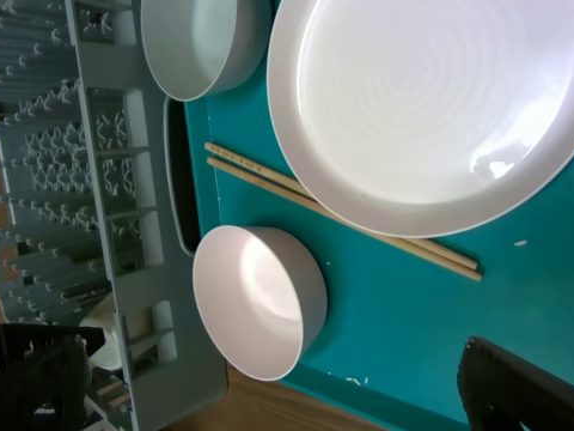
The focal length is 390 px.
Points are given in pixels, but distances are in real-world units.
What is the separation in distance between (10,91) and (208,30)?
50.3 centimetres

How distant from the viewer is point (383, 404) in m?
0.274

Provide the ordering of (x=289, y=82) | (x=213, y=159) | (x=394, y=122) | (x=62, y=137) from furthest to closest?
(x=62, y=137) → (x=213, y=159) → (x=289, y=82) → (x=394, y=122)

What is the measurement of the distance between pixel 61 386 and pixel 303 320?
180 millimetres

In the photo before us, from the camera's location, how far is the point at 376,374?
0.279 meters

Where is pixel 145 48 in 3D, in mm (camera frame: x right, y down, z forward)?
(-116, -136, 311)

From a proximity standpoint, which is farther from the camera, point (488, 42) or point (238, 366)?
point (238, 366)

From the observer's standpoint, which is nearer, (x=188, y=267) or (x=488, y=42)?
(x=488, y=42)

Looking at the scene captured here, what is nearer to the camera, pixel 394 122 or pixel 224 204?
pixel 394 122

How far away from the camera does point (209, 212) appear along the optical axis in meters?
0.360

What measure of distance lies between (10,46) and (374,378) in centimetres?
59.6

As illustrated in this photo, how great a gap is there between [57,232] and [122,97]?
0.375 meters

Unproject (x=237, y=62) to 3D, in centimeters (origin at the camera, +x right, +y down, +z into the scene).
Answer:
(-3.4, -10.4, 26.2)

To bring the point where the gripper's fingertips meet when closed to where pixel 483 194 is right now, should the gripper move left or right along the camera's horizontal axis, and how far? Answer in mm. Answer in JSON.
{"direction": "right", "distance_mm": 106}

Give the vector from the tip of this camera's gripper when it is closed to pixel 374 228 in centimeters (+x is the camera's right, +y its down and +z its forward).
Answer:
(5.6, -2.7, 14.0)

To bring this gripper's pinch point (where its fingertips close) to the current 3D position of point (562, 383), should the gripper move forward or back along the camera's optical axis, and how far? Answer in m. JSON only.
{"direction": "back", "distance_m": 0.025}

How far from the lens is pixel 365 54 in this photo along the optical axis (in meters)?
0.235

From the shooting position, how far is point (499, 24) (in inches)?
7.41

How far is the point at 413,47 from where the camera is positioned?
0.711 ft

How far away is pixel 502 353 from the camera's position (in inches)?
3.23

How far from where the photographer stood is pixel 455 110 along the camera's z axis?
0.686ft

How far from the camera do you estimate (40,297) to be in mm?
671

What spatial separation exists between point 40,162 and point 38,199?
6.4 cm

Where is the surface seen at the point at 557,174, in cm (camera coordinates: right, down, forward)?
(12.8, -2.0, 18.8)

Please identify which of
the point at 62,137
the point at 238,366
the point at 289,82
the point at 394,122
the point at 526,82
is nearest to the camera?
the point at 526,82

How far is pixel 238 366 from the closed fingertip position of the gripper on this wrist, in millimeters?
229

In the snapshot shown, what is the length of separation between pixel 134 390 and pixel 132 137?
0.729 feet
